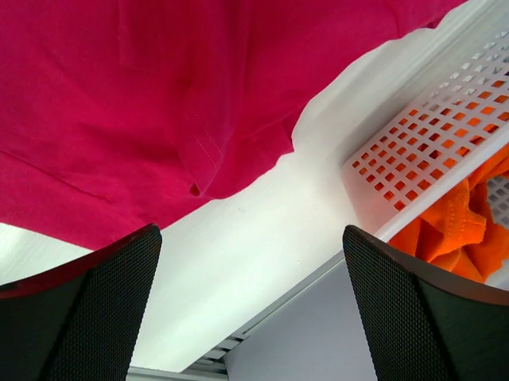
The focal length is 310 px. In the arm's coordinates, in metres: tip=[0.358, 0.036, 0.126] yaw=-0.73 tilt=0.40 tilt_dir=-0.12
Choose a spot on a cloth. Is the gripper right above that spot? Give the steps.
Cloth: at (145, 109)
Spot straight below the gripper: (215, 153)
Gap right in the image: about -0.038 m
Gap up in the image: about 0.023 m
Image right, in the arm's axes = (cos(yaw), sin(yaw)) = (cos(-0.73), sin(-0.73)) = (0.745, -0.667)
Image up, in the arm's axes = (-sin(yaw), cos(yaw)) = (0.667, 0.745)
Move = gap right * image right + gap up * image up = -0.038 * (0.745, -0.667) + 0.023 * (0.667, 0.745) = (-0.013, 0.042) m
Goal = tip + move = (0.358, 0.036) + (-0.013, 0.042) = (0.345, 0.078) m
Distance to move = sqrt((-0.013)^2 + 0.042^2) = 0.044 m
Lined up (within 0.02 m)? 0.044 >= 0.02, so no
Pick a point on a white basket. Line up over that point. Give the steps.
White basket: at (453, 127)
Spot straight below the gripper: (215, 153)
Gap right in the image: about 0.163 m
Gap up in the image: about 0.009 m
Image right, in the arm's axes = (cos(yaw), sin(yaw)) = (cos(-0.73), sin(-0.73)) = (0.745, -0.667)
Image up, in the arm's axes = (-sin(yaw), cos(yaw)) = (0.667, 0.745)
Move = gap right * image right + gap up * image up = 0.163 * (0.745, -0.667) + 0.009 * (0.667, 0.745) = (0.127, -0.102) m
Goal = tip + move = (0.358, 0.036) + (0.127, -0.102) = (0.485, -0.066) m
Distance to move = sqrt(0.127^2 + (-0.102)^2) = 0.163 m
Lined up before moving (within 0.02 m)? 0.163 >= 0.02, so no
